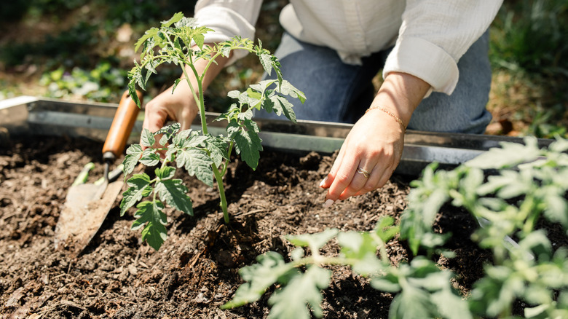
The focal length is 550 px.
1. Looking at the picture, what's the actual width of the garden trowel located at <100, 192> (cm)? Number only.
7.1
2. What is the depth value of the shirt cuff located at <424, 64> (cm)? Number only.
78.2
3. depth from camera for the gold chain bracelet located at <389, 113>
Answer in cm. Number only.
74.6
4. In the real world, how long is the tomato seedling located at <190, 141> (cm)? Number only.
27.1
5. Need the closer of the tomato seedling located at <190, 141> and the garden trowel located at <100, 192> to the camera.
tomato seedling
